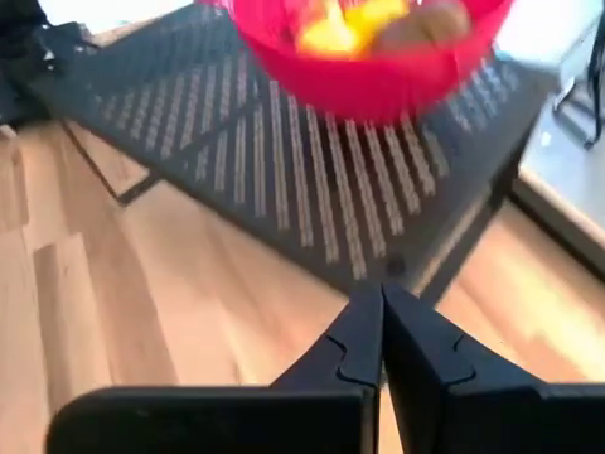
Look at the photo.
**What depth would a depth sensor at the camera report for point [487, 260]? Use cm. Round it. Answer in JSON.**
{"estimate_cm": 33}

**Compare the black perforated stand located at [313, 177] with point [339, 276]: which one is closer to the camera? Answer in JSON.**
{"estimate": "point [339, 276]"}

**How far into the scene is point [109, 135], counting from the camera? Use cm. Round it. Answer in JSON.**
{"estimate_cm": 28}

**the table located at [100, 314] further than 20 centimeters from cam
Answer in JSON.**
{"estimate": true}

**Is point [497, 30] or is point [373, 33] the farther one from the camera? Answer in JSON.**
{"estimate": "point [373, 33]"}

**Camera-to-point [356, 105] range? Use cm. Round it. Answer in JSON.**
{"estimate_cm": 20}

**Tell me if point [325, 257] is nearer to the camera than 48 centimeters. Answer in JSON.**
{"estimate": true}

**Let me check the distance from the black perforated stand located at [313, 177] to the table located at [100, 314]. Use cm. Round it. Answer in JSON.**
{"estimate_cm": 24}

